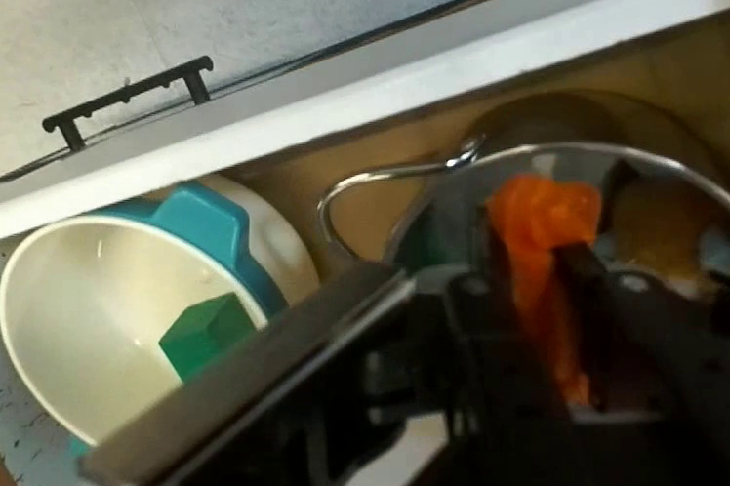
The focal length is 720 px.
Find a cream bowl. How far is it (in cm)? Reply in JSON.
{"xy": [74, 316], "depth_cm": 32.8}
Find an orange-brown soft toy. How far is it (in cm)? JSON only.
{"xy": [545, 213], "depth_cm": 15.2}
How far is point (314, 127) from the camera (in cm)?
21.2
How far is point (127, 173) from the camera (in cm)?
23.8
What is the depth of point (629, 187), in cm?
23.6
